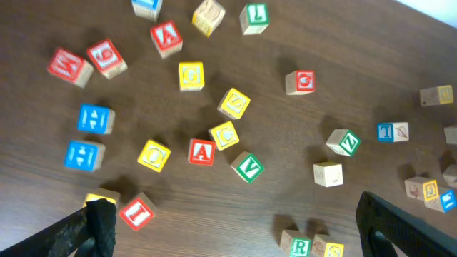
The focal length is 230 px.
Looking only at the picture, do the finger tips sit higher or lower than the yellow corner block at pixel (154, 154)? lower
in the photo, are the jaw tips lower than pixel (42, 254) no
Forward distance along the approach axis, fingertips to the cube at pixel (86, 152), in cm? 15.7cm
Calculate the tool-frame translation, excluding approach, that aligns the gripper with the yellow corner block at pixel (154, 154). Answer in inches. 3.6in left, 3.2in down
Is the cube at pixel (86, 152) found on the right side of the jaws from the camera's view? no
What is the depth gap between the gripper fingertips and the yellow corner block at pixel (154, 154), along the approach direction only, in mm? 171mm
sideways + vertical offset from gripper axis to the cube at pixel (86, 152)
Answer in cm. 16.4cm left, 7.0cm down
